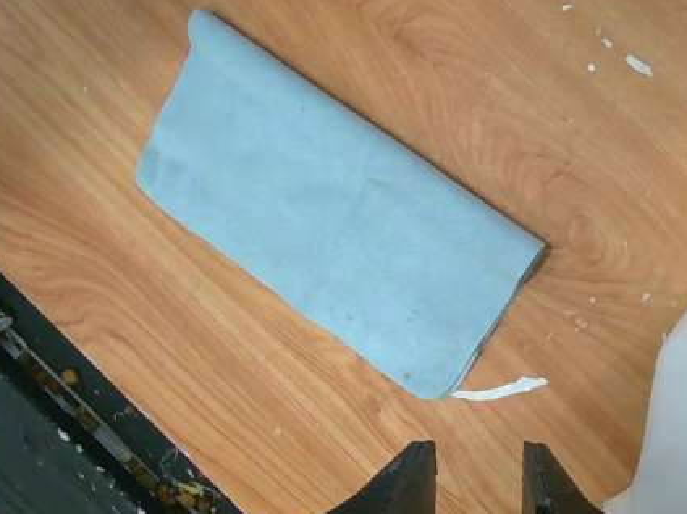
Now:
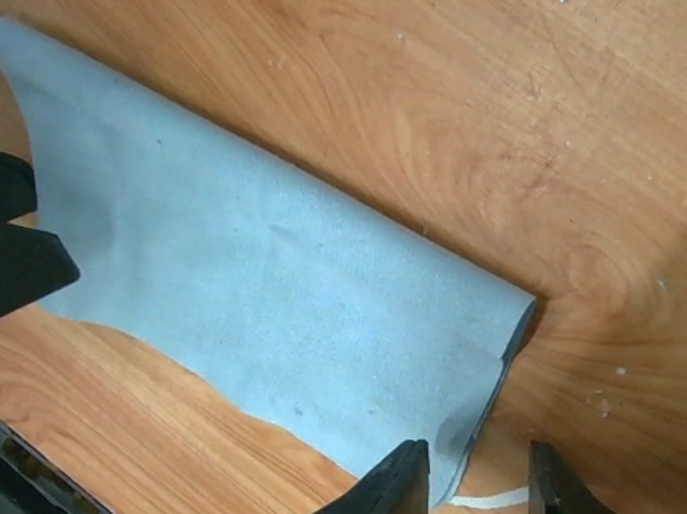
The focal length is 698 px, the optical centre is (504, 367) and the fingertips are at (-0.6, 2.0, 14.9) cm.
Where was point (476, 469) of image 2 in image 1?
[478, 368]
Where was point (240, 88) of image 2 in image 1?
[366, 87]
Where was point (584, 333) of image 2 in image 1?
[572, 273]
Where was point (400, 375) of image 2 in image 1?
[438, 293]
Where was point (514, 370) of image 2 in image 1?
[520, 296]
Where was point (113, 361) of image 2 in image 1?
[190, 274]
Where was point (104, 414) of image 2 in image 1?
[164, 319]
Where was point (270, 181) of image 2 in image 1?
[377, 147]
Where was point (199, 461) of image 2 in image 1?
[244, 361]
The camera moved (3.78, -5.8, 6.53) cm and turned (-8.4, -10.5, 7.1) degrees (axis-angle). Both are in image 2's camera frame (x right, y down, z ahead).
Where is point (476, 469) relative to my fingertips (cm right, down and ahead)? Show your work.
Match in image 1: (478, 368)
Lens distortion: small
Without the rotation = (478, 368) rotated by (8.4, 10.5, -7.1) degrees = (601, 260)
Disparity in y = 260 − 469 = -209 px
Pixels from centre = 260 − 367 = -107 px
Depth = (focal length × move down − pixels from centre × move ahead) ÷ disparity = (698 × (-5.8) − (-107) × 6.53) ÷ (-209) = (-4048.4 − (-698.71)) ÷ (-209) = -3349.69 ÷ (-209) = 16.0 cm
Right of the camera = (x − centre x) × depth ÷ focal length = (476 − 504) × 16.0 ÷ 698 = -0.6 cm
Down from the camera = (y − centre y) × depth ÷ focal length = (469 − 367) × 16.0 ÷ 698 = 2.3 cm
Offset = (right, down, depth) − fingertips = (-0.6, 2.3, 16.0) − (-0.6, 2.0, 14.9) = (0.0, 0.3, 1.1) cm
Between the fingers? maybe
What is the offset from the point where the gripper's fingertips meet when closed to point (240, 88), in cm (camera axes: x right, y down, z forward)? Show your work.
Match in image 1: (366, 87)
Lens distortion: small
Without the rotation = (366, 87) rotated by (8.4, 10.5, -7.1) degrees = (449, -19)
Disparity in x = 449 − 240 = 209 px
Pixels from centre = 449 − 504 = -55 px
Depth = (focal length × move right − pixels from centre × move ahead) ÷ disparity = (698 × 3.78 − (-55) × 6.53) ÷ 209 = (2638.44 − (-359.15)) ÷ 209 = 2997.59 ÷ 209 = 14.3 cm
Right of the camera = (x − centre x) × depth ÷ focal length = (240 − 504) × 14.3 ÷ 698 = -5.4 cm
Down from the camera = (y − centre y) × depth ÷ focal length = (88 − 367) × 14.3 ÷ 698 = -5.7 cm
Offset = (right, down, depth) − fingertips = (-5.4, -5.7, 14.3) − (-0.6, 2.0, 14.9) = (-4.8, -7.7, -0.6) cm
Between the fingers? no
